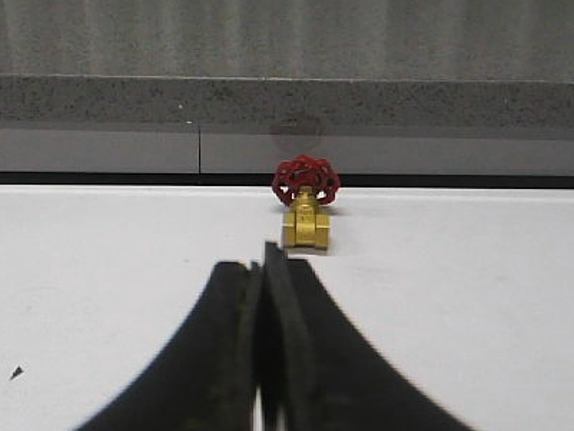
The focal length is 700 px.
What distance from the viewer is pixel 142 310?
44.7 cm

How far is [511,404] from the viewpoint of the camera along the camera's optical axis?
0.38m

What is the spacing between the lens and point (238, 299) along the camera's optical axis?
108 mm

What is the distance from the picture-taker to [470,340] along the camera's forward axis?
42.9 cm

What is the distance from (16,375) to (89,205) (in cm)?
19.8

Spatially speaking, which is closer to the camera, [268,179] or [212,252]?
[212,252]

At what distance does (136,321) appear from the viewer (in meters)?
0.44

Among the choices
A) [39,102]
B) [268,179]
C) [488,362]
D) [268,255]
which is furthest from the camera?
[268,179]

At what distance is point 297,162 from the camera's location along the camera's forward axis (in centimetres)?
54.0

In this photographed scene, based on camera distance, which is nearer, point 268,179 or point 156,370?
point 156,370

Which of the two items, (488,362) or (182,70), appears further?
(182,70)

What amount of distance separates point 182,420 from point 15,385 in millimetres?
346

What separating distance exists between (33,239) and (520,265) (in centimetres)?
34.9

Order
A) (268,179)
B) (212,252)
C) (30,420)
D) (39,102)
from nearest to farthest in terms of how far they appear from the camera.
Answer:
1. (30,420)
2. (212,252)
3. (39,102)
4. (268,179)

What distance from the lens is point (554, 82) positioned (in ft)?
1.79

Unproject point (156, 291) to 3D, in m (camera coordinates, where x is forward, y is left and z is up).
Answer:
(0.464, 0.085, -0.049)

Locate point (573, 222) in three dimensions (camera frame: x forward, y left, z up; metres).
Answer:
(0.558, -0.220, -0.004)

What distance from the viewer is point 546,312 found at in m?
0.45

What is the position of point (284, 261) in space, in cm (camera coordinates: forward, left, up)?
(12.3, 0.1, -0.8)

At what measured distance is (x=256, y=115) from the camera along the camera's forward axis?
0.57m

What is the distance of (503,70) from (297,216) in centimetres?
21.5

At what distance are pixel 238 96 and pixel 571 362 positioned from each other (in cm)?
30.2

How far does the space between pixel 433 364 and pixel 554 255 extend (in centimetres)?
15.9
